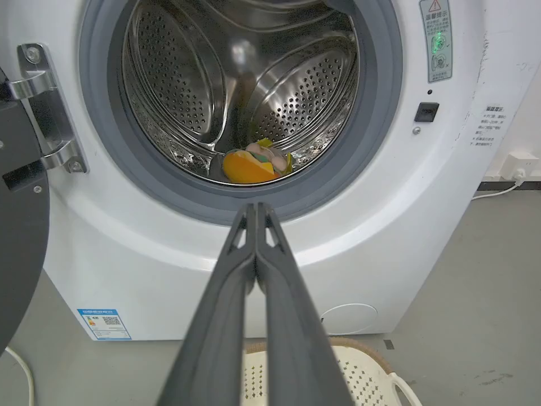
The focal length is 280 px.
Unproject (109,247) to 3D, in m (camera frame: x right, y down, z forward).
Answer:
(-0.241, 0.066, 0.405)

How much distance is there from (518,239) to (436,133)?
0.834 metres

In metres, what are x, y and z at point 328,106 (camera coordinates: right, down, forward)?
(0.136, -0.225, 0.659)

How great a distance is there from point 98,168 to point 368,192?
0.360 meters

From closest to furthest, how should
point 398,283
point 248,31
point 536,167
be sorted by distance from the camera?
point 398,283 → point 248,31 → point 536,167

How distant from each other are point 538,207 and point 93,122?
4.704ft

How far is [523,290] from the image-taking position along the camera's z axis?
0.722 m

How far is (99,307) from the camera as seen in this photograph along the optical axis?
48.1 centimetres

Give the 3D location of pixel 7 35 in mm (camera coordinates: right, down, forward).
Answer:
(-262, -168, 260)

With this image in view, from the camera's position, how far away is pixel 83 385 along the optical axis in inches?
19.46

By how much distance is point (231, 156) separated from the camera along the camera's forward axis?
0.589m

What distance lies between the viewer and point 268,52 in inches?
24.16

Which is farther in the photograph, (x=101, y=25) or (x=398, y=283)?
(x=398, y=283)

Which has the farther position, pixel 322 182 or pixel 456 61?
pixel 322 182

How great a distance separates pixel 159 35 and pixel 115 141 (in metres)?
0.394

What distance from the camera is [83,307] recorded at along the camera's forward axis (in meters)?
0.481

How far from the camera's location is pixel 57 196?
1.165 feet

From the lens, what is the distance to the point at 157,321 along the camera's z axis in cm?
51.1

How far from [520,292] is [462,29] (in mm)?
770

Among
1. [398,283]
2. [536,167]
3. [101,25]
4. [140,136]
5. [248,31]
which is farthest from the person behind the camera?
[536,167]

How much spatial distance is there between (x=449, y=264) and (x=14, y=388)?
1.072 meters

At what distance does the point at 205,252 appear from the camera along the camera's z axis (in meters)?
0.431
